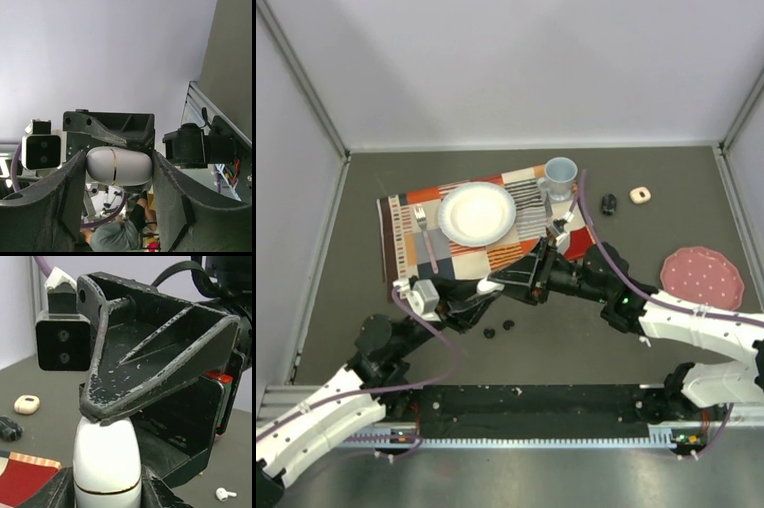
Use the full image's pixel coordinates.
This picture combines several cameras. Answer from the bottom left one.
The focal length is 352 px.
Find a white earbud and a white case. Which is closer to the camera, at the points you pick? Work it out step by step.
White earbud: at (223, 494), depth ≈ 51.2 cm
White case: at (107, 485), depth ≈ 11.1 cm
Depths: 11.1 < 51.2
Closer: white case
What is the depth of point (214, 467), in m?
0.575
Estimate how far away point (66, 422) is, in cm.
67.9
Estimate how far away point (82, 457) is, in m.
0.115
